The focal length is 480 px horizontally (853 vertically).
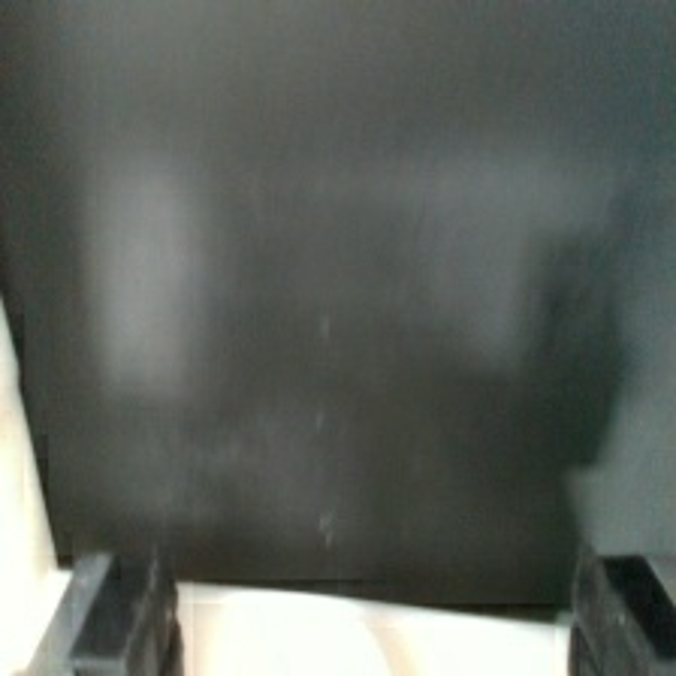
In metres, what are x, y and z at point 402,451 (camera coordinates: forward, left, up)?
(0.098, -0.012, -0.014)

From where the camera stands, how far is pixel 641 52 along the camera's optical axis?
0.241 feet

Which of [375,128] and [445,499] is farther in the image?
[445,499]

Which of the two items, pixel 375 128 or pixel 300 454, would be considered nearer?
pixel 375 128

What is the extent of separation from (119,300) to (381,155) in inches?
1.97

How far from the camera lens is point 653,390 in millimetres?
93

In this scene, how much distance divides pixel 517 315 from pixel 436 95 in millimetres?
29

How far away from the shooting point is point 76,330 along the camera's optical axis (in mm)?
89

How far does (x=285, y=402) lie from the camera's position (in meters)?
0.094

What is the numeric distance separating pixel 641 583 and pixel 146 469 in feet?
0.299

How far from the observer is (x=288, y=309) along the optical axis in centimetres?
8.8

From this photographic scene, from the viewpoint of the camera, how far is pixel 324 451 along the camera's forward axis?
0.321 feet

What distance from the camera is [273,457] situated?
98 millimetres

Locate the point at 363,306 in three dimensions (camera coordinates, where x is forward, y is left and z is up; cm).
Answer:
(8.7, -0.4, 0.3)

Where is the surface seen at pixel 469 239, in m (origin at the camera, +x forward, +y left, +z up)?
(0.083, -0.022, 0.009)

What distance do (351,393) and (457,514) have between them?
0.029 meters

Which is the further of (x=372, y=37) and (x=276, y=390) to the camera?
(x=276, y=390)

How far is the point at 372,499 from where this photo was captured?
4.01 inches

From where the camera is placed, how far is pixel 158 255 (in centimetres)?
8.5

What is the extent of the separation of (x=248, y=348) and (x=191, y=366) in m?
0.011
